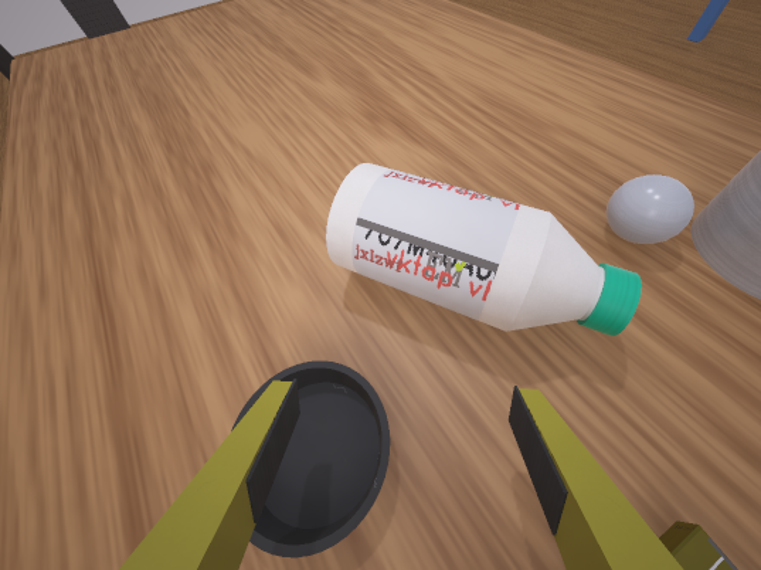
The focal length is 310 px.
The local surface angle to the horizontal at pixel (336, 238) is 64 deg.
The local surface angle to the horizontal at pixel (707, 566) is 0 deg.
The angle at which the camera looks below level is 59 deg.
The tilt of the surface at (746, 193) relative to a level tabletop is 88 deg.
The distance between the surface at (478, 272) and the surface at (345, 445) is 94 millimeters.
